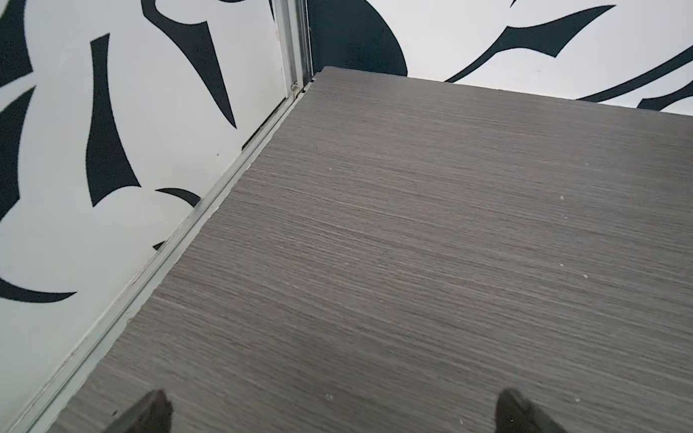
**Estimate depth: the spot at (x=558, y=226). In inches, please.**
Around 10.7 inches.

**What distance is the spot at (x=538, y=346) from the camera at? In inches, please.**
Around 8.3 inches.

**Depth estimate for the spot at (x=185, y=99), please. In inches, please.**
Around 12.6 inches.

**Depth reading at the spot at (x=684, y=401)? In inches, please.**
Around 7.4 inches.

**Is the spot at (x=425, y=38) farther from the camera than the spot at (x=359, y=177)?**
Yes.

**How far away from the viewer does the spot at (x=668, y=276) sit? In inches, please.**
Around 9.5 inches.

